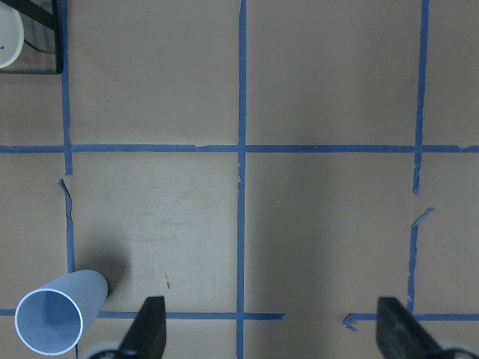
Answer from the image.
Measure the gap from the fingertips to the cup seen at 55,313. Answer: Around 40.2 centimeters to the cup seen at 55,313.
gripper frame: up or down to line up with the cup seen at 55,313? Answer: You'd move down.
